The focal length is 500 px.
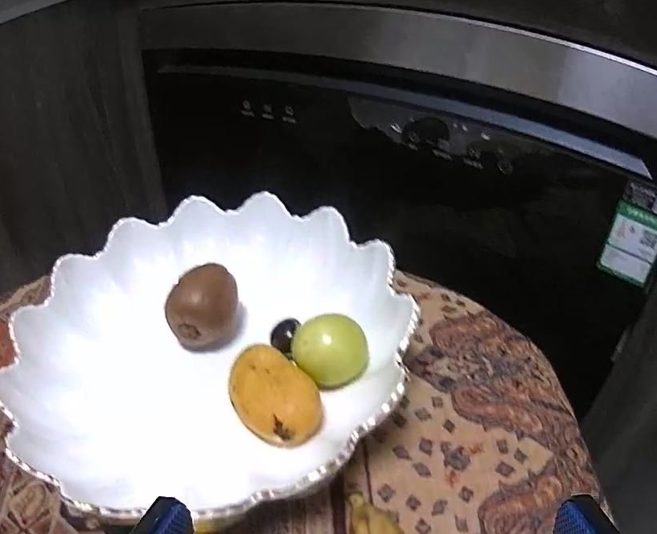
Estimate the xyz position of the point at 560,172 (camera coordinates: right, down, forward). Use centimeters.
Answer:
(17.9, -8.1, 35.8)

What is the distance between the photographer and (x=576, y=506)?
3.49 inches

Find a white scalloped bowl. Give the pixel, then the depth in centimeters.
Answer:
(100, 388), 33.4 centimeters

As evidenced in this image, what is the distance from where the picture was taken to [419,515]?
25.8cm

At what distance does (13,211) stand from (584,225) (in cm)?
60.6

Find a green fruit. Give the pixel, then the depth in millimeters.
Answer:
(331,349), 306 millimeters

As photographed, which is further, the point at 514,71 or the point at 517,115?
the point at 517,115

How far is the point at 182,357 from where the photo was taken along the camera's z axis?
35.8 centimetres

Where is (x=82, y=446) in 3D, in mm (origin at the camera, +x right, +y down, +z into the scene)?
(-166, 110, 284)

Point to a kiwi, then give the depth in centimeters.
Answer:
[203, 307], 33.8 centimeters

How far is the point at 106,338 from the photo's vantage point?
36.5 cm

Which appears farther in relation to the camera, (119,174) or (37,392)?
(119,174)

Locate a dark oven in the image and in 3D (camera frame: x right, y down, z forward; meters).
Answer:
(430,162), at (0.088, -0.094, 0.426)

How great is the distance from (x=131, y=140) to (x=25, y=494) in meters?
0.491

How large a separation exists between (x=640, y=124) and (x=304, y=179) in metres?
0.331

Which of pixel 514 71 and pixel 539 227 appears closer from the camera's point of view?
pixel 514 71

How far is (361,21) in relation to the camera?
38.6cm

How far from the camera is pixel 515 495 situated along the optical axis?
26.1cm

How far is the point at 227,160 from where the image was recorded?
56.9 cm

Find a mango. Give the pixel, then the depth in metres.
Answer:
(275, 396), 0.283 metres

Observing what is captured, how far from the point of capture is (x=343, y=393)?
0.313 metres

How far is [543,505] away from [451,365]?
4.93 inches
